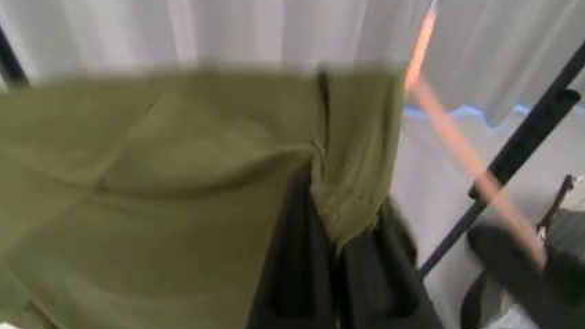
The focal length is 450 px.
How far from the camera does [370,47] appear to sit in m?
1.332

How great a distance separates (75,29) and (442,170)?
1.191 metres

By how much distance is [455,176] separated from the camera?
151.6 centimetres

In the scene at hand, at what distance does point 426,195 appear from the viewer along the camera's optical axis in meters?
1.462

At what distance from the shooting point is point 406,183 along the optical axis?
4.851 ft

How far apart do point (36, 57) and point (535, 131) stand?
118.2 cm

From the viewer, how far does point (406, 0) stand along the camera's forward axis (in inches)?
48.60

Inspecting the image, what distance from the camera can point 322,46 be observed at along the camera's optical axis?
1350 millimetres

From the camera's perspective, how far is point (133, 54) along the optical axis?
128.4 centimetres

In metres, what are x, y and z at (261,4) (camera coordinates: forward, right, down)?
(1.208, -0.083, -0.417)

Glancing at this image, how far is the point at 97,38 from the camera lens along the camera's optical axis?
123.3 cm

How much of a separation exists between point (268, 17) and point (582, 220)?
3.169 ft

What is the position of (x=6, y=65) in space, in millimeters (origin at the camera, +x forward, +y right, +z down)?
(450, -287, -99)

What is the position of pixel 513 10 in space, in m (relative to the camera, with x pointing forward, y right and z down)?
(1.342, 0.641, -0.446)

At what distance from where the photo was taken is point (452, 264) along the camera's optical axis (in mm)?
1321

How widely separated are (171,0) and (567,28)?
3.838 ft
